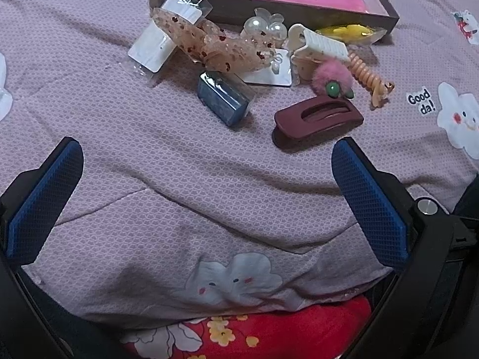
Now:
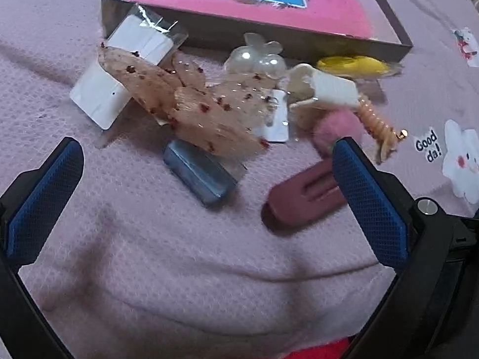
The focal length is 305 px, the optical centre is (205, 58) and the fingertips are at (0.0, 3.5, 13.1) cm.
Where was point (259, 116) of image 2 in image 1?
[266, 61]
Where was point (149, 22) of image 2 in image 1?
[185, 0]
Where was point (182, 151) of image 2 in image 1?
[211, 80]
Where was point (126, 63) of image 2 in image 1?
[171, 16]
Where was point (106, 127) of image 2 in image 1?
[156, 70]
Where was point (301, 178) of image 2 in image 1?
[301, 106]
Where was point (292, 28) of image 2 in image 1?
[289, 4]
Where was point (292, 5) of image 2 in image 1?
out of view
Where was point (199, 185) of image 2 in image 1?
[224, 108]
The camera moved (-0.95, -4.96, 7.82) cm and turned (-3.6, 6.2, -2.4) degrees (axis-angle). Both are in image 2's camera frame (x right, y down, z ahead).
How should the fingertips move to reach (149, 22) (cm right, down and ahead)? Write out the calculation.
In image 1: (185, 0)
Lens distortion: small
With the camera's turn undone = (185, 0) rotated by (3.6, -6.2, 2.4) degrees = (154, -23)
Shift in y = -23 − 22 = -45 px
Pixels from centre = -23 − 58 = -81 px
Depth = (focal length × move down − pixels from centre × move ahead) / shift = (305 × (-4.96) − (-81) × 7.82) / (-45) = (-1512.8 − (-633.42)) / (-45) = -879.38 / (-45) = 19.5 cm
Right of the camera = (x − centre x) × depth / focal length = (149 − 205) × 19.5 / 305 = -3.6 cm
Down from the camera = (y − centre y) × depth / focal length = (22 − 58) × 19.5 / 305 = -2.3 cm
Offset = (right, down, depth) − fingertips = (-3.6, -2.3, 19.5) − (0.0, 3.5, 13.1) = (-3.6, -5.8, 6.4) cm
Would the fingertips close on that exact spot? no
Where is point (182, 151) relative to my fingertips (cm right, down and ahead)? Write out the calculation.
In image 1: (211, 80)
Lens distortion: small
With the camera's turn undone = (211, 80) rotated by (3.6, -6.2, 2.4) degrees = (177, 60)
Shift in y = 60 − 151 = -91 px
Pixels from centre = 60 − 58 = 2 px
Depth = (focal length × move down − pixels from centre × move ahead) / shift = (305 × (-4.96) − 2 × 7.82) / (-91) = (-1512.8 − 15.64) / (-91) = -1528.44 / (-91) = 16.8 cm
Right of the camera ≈ -1.3 cm
Down from the camera ≈ 5.3 cm
Offset = (right, down, depth) − fingertips = (-1.3, 5.3, 16.8) − (0.0, 3.5, 13.1) = (-1.3, 1.8, 3.7) cm
Would the fingertips close on that exact spot? no
